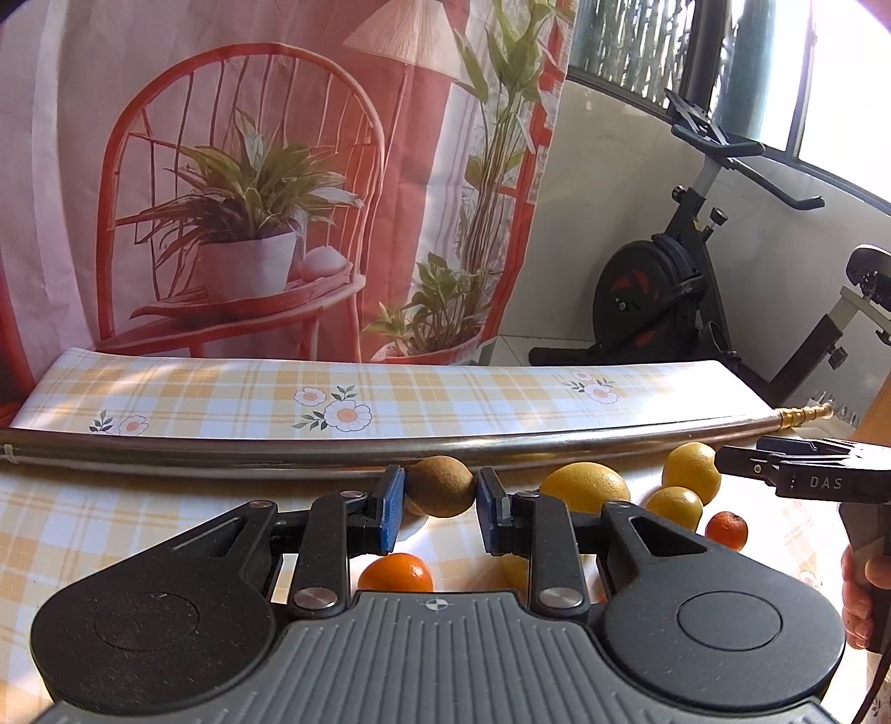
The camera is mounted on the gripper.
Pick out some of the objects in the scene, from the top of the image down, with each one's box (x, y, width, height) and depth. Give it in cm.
1. printed fabric backdrop: [0, 0, 575, 424]; 51.6 cm
2. black exercise bike: [529, 91, 362, 315]; 110.2 cm
3. long metal pole: [0, 405, 831, 76]; 24.0 cm
4. yellow fruit: [662, 442, 60, 63]; 27.6 cm
5. yellow fruit: [540, 462, 90, 51]; 23.9 cm
6. yellow fruit: [644, 487, 59, 44]; 24.2 cm
7. orange fruit: [704, 511, 44, 40]; 24.6 cm
8. orange fruit: [358, 552, 76, 41]; 18.9 cm
9. yellow fruit: [501, 554, 28, 40]; 20.7 cm

